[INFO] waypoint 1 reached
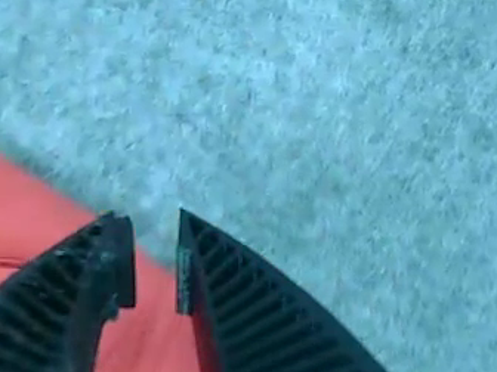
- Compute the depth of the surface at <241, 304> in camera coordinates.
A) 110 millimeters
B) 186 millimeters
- A
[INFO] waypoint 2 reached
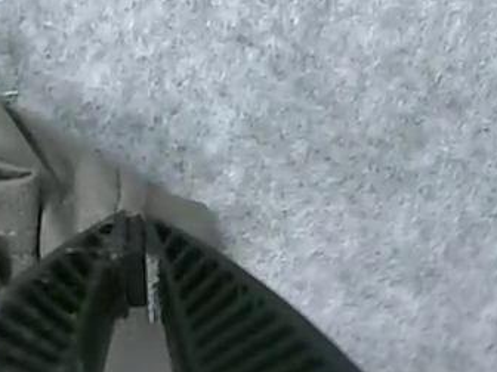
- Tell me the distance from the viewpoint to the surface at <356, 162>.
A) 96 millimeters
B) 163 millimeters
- B
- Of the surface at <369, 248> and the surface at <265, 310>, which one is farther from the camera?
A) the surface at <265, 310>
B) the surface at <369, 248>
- B
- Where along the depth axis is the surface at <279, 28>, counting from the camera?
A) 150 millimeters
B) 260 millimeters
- A
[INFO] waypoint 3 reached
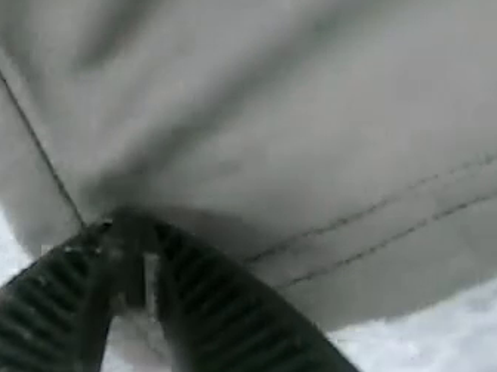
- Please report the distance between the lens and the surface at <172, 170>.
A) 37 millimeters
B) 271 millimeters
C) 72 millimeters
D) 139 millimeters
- D
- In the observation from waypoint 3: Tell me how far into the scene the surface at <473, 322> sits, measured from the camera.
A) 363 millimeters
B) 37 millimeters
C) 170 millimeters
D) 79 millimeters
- C
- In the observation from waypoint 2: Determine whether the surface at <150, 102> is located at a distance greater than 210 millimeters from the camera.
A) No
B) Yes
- A
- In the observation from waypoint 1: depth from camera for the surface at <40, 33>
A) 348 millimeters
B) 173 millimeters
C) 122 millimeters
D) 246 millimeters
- B
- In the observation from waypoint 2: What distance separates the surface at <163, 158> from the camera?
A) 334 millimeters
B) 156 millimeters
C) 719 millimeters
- B
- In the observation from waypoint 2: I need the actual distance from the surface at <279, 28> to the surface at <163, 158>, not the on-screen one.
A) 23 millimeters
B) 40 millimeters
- B
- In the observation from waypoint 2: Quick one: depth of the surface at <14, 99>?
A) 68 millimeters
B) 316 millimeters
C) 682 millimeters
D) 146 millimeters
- D
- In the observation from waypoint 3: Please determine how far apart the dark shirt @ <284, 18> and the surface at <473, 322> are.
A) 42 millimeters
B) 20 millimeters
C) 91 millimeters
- C
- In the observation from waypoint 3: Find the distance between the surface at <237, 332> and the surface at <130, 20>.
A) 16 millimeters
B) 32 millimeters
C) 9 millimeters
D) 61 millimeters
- D
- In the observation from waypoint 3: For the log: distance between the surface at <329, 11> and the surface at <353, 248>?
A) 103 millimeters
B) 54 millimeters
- B
